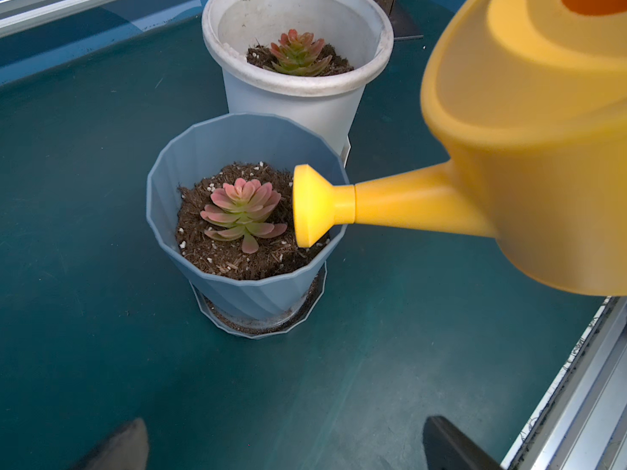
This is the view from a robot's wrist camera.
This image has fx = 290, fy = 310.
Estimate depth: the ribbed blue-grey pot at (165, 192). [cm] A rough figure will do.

approximately 20 cm

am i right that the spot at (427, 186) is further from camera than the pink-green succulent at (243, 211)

no

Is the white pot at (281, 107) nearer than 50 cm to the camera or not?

yes

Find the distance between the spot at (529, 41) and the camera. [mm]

approximately 95 mm

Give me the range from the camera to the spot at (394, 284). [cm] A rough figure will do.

approximately 31 cm

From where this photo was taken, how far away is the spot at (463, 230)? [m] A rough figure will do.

approximately 0.15 m

